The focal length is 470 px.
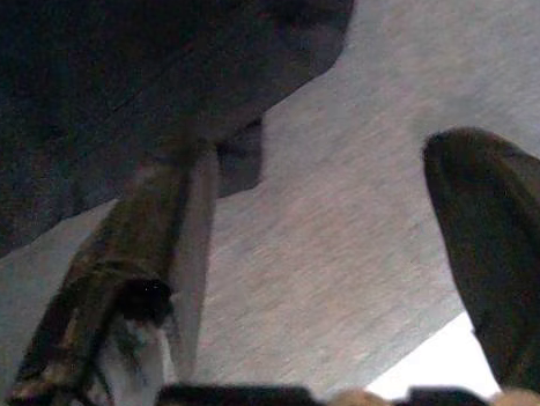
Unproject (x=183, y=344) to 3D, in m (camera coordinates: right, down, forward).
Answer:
(-0.013, 0.020, 0.068)

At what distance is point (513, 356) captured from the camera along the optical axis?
7.2 centimetres

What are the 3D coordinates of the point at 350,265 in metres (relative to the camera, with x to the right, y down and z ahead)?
(0.032, 0.025, 0.192)

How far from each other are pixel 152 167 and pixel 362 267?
13.4cm

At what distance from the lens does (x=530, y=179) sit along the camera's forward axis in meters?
0.073

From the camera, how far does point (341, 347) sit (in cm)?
18.6

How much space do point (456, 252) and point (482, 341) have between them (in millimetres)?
17

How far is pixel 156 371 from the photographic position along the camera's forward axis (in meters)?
0.065

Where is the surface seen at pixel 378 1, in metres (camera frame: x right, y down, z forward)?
(0.053, -0.098, 0.225)

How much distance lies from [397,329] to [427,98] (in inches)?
3.97

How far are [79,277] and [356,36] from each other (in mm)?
192

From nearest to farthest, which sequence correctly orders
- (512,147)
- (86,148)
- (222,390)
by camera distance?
1. (222,390)
2. (512,147)
3. (86,148)

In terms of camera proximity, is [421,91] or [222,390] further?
[421,91]

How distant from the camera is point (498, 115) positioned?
20.9cm

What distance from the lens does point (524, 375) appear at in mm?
70

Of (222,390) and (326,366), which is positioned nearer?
(222,390)

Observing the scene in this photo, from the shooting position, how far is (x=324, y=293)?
190mm

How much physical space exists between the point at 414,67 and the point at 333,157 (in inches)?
2.37

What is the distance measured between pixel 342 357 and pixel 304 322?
0.064ft

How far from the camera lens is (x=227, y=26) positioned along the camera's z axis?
0.190 meters

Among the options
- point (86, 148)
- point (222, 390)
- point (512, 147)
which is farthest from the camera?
point (86, 148)

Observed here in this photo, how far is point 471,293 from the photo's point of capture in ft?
0.273

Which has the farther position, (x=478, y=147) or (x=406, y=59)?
(x=406, y=59)
